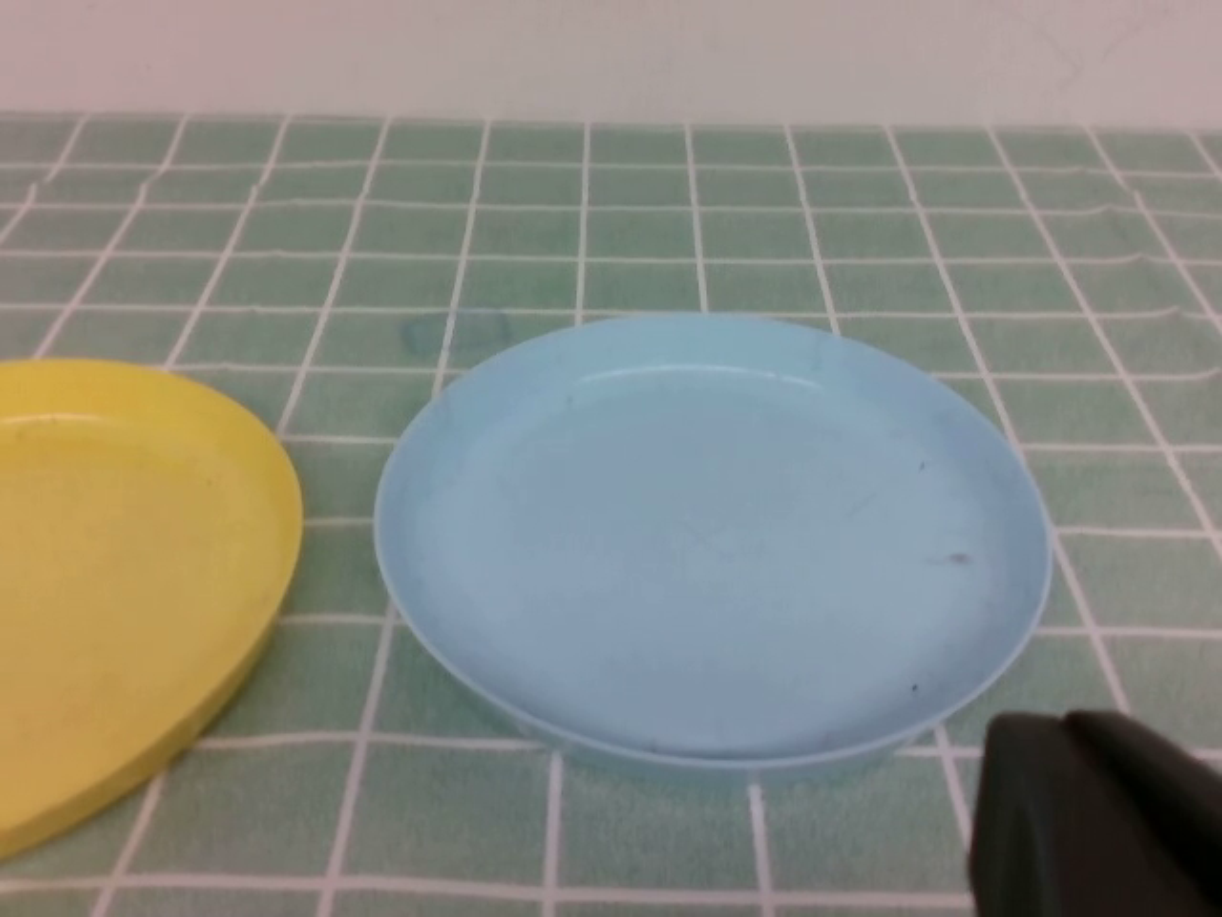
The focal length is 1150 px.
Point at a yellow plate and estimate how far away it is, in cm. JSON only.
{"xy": [123, 572], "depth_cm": 32.9}
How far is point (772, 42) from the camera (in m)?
0.510
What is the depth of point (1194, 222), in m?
0.478
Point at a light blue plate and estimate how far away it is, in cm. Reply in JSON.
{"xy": [713, 537], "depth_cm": 34.3}
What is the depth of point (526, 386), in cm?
38.6
